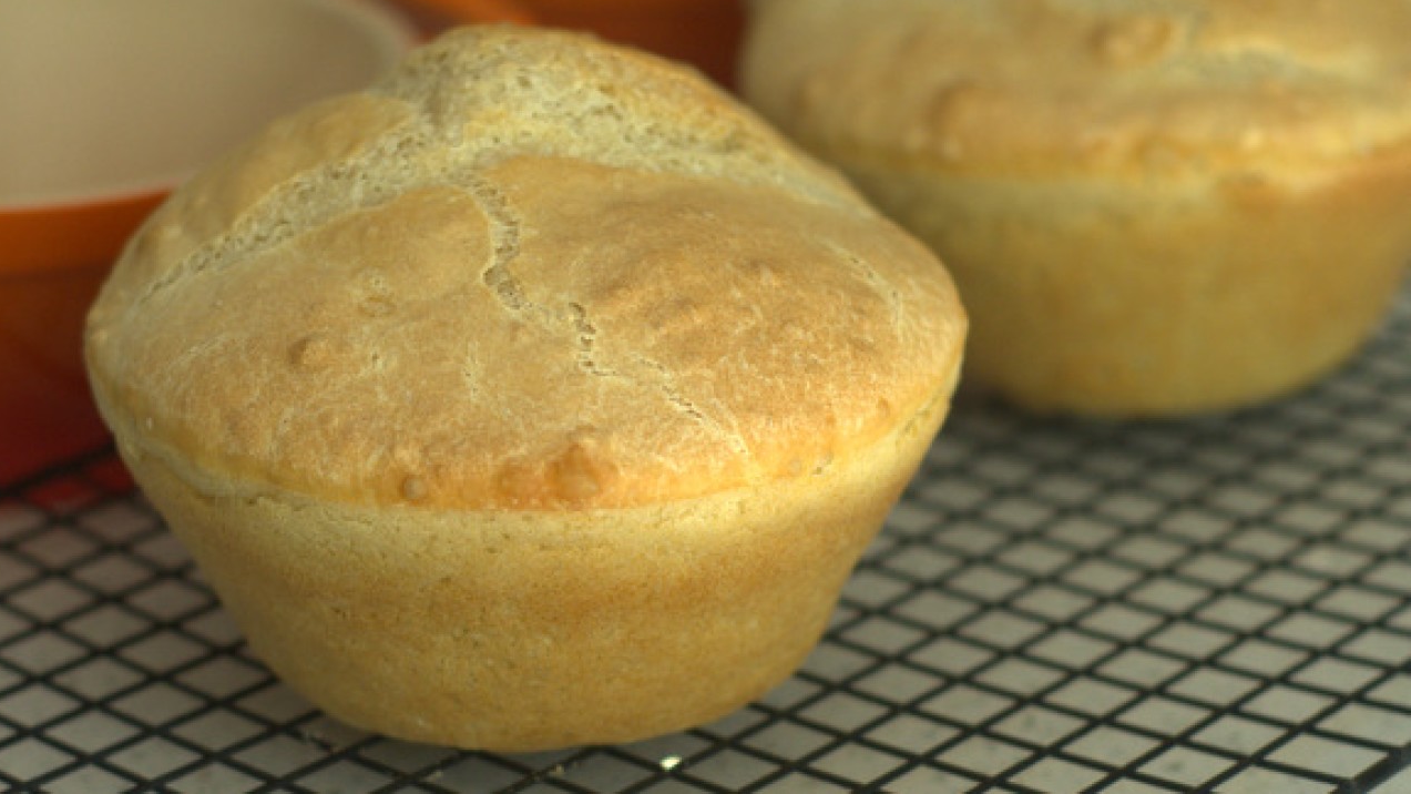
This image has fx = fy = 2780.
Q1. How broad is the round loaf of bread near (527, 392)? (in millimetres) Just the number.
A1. 135

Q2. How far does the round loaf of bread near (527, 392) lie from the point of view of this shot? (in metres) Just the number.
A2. 0.422

